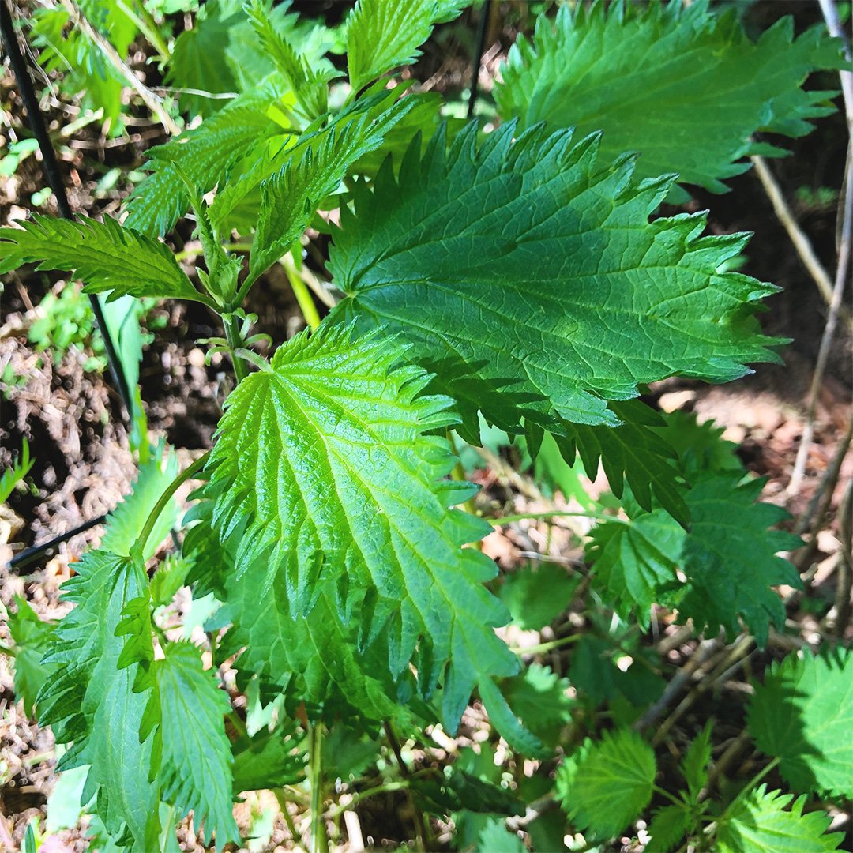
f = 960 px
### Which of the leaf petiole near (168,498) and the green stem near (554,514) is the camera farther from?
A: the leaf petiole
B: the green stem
B

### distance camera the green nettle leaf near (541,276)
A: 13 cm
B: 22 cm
B

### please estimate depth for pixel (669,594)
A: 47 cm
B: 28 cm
B

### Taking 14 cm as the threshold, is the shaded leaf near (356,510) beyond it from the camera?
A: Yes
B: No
A

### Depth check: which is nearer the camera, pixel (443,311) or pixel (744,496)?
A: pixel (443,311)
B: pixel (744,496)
A

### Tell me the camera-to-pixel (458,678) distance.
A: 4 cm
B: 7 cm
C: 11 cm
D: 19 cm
D

